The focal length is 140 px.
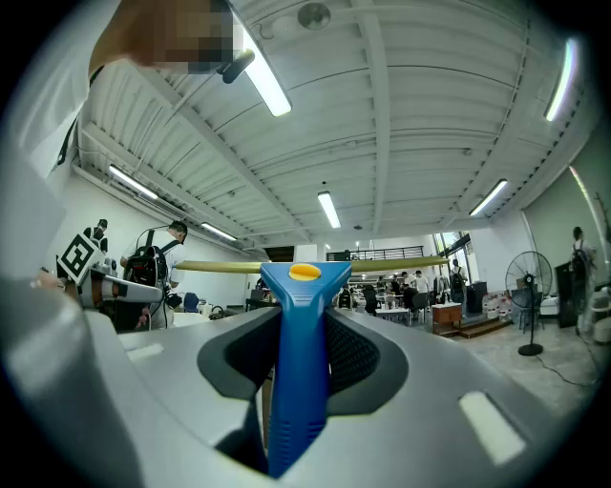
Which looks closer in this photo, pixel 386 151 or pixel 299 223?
pixel 386 151

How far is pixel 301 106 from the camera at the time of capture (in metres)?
1.182

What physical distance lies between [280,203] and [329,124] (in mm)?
1820

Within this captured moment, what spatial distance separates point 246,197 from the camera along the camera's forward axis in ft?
9.174

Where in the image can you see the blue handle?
(298, 363)

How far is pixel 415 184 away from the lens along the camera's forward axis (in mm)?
2067

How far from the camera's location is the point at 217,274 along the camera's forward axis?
4779mm

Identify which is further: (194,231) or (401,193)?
(194,231)

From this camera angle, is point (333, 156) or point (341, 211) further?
point (341, 211)

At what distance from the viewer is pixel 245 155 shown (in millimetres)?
1813

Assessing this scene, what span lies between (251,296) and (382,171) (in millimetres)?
4902

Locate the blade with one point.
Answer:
[382, 264]

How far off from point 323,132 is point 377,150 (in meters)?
0.717

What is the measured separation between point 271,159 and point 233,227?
2.641 meters

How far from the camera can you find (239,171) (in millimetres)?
1866

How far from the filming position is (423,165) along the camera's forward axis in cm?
167.1

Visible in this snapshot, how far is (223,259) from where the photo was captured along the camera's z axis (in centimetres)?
513.9

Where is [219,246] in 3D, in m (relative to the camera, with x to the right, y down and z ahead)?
(-3.301, 0.256, 5.000)

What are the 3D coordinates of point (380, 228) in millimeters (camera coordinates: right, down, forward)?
(2066, -318, 3754)
